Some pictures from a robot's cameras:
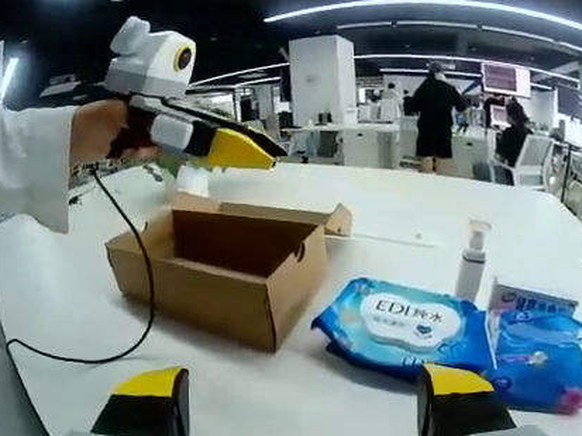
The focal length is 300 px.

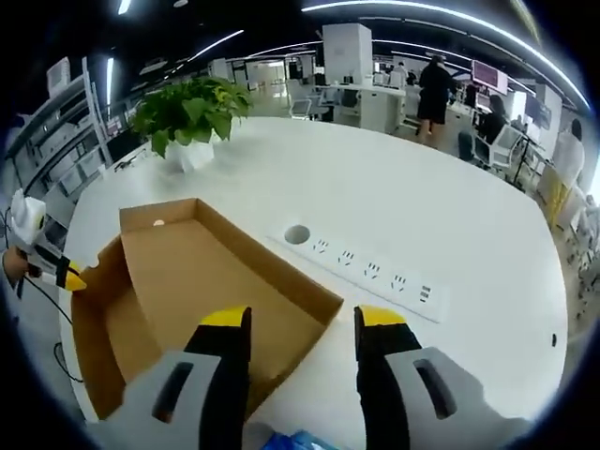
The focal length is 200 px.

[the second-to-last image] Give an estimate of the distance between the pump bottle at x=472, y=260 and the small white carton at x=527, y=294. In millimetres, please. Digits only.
81
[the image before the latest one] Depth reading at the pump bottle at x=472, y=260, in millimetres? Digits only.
286
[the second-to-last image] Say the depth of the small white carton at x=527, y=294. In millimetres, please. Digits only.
246
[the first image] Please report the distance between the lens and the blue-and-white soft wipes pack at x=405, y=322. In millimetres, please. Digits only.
271
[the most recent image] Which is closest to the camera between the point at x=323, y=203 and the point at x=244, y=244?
point at x=244, y=244
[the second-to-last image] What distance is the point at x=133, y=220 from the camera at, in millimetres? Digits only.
768
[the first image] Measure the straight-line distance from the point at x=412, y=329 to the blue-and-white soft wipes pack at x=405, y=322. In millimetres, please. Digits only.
13
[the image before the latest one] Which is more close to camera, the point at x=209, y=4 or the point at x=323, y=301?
point at x=323, y=301
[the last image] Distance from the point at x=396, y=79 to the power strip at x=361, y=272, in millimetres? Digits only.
5273
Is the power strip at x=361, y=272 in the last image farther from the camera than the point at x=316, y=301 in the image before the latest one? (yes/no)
no
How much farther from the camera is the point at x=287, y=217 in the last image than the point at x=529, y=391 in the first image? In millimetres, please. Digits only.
180
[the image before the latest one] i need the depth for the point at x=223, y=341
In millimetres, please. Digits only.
318
